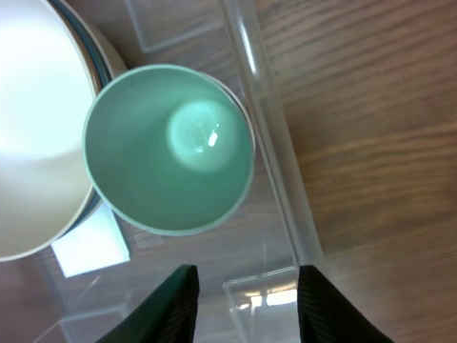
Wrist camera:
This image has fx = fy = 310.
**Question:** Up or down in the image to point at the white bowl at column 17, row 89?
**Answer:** up

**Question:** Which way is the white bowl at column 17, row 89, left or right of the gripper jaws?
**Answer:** left

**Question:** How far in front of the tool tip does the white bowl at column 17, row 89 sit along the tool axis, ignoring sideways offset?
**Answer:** 6.4 inches

